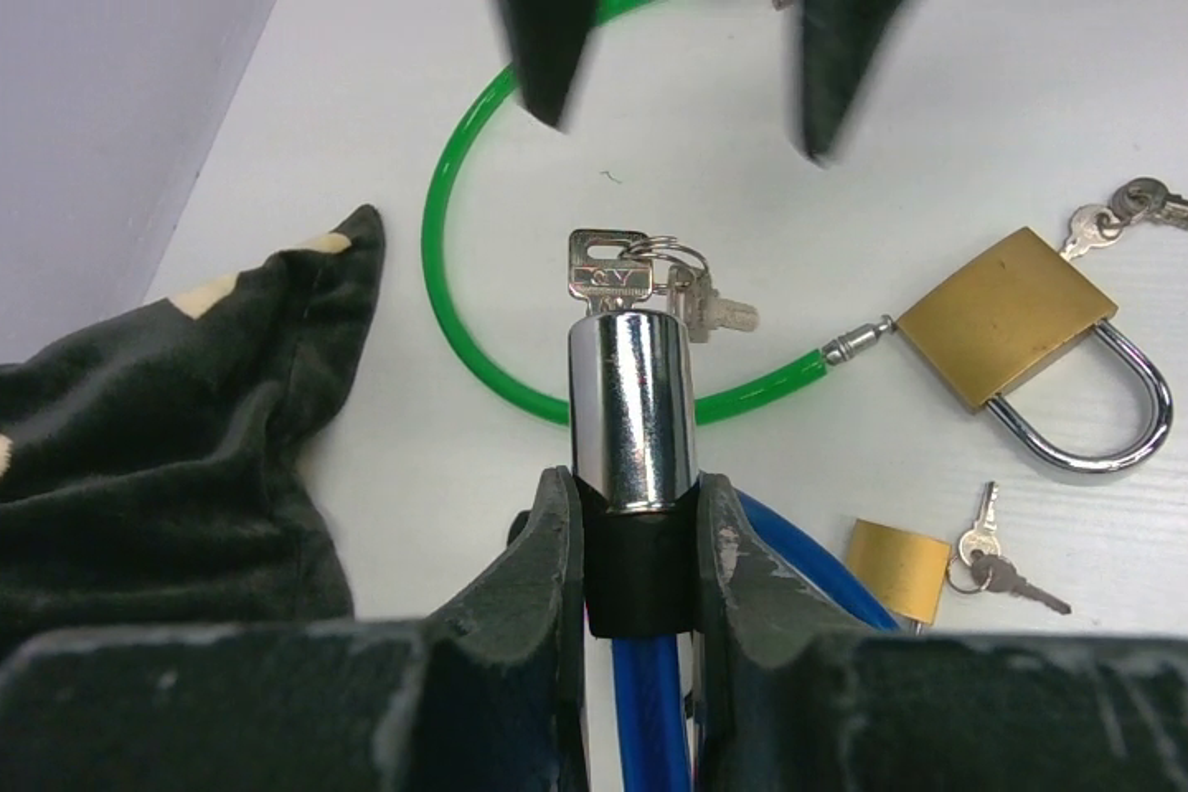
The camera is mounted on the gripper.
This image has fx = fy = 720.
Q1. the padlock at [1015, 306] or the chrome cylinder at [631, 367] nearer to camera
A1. the chrome cylinder

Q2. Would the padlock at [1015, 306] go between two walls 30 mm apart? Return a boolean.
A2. false

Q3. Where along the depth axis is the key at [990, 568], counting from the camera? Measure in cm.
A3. 26.7 cm

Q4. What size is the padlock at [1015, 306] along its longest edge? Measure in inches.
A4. 3.8 in

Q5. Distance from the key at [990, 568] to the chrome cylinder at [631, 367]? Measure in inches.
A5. 7.8 in

